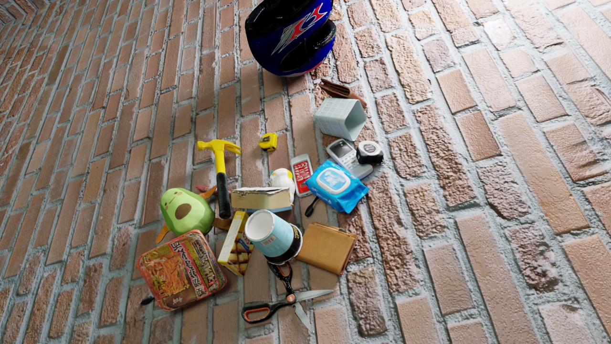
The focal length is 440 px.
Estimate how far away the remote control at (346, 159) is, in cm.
117.2
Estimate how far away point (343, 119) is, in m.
1.185
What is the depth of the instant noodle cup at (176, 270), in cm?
109.1
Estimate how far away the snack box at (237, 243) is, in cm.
110.3
